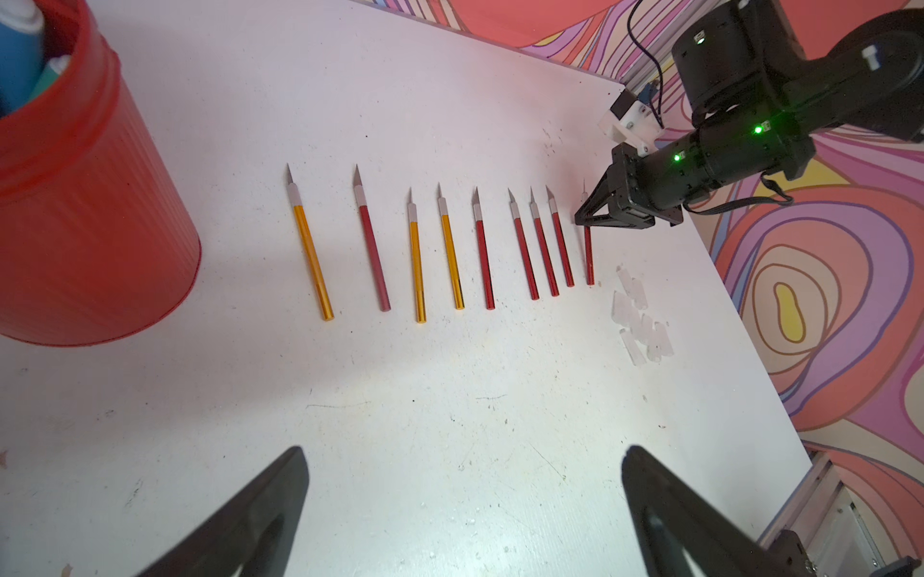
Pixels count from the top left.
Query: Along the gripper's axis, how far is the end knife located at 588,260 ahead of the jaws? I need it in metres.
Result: 0.321 metres along the approach axis.
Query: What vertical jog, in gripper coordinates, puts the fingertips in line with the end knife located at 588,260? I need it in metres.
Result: Shift 0.074 metres down.
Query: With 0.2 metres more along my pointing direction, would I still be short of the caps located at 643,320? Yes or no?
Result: Yes.
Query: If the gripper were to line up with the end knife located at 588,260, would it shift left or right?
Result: Right, as far as I can tell.
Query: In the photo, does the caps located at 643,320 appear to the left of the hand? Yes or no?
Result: No.
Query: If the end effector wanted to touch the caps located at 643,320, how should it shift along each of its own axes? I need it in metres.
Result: Shift 0.236 metres right, 0.144 metres down and 0.296 metres forward.
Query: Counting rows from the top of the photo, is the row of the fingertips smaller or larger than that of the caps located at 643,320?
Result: The row number is larger for the fingertips.
